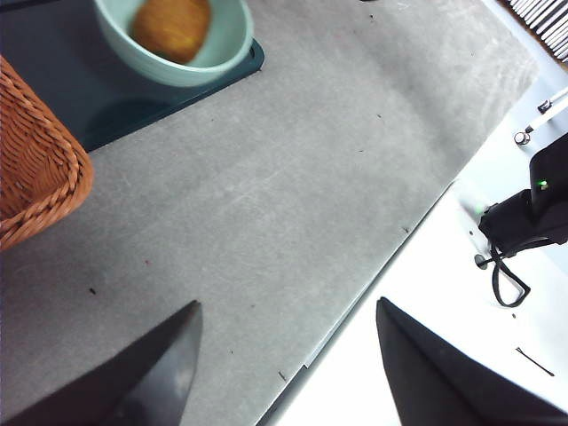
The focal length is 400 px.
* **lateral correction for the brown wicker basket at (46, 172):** Left
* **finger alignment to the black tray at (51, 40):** Left by 21 cm / up by 9 cm
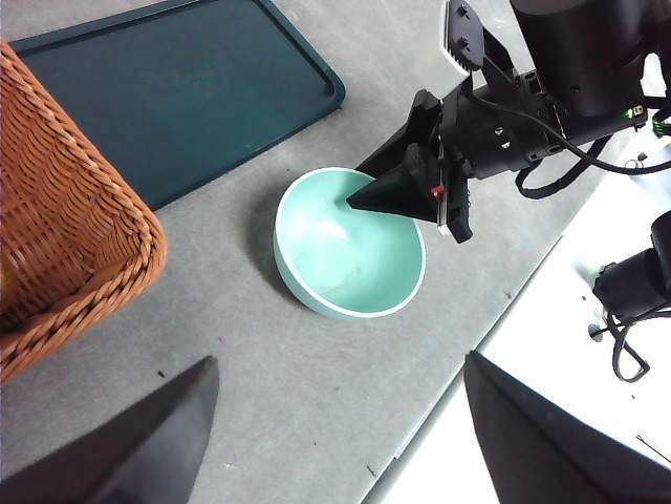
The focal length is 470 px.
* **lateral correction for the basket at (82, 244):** Left
